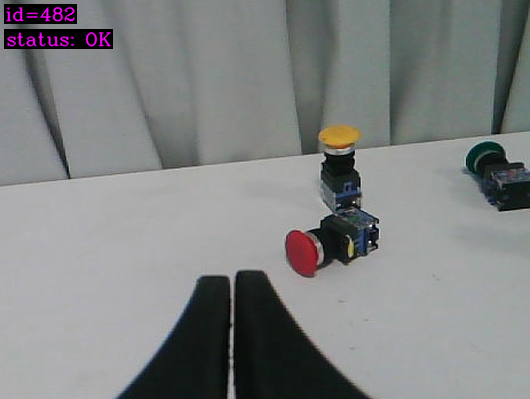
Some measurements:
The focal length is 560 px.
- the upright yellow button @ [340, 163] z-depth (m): 0.528
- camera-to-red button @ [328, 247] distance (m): 0.458
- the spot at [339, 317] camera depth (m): 0.421
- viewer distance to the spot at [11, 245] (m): 0.557
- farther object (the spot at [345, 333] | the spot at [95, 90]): spot at [95, 90]
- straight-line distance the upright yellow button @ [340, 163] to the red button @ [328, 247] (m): 0.103
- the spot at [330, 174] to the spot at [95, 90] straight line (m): 0.278
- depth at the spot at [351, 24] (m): 0.585
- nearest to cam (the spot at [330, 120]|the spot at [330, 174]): spot at [330, 174]
